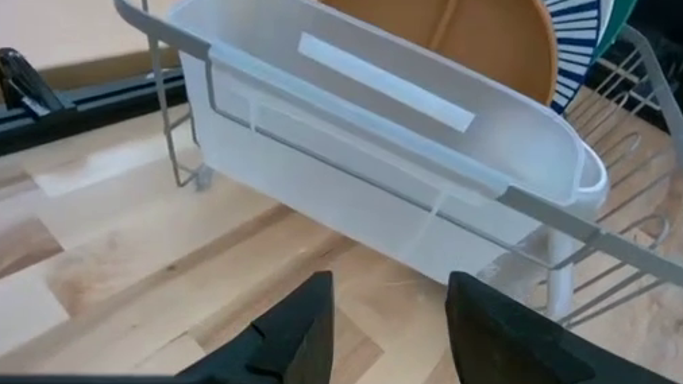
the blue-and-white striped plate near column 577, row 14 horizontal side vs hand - right
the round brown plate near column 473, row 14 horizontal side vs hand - right
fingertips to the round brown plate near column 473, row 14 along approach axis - 8.5 inches
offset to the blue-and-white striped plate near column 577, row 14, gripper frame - 6.5 inches to the right; 3.5 inches up; 10.2 inches forward
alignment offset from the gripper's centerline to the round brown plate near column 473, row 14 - 3.0 inches to the right; 3.3 inches up
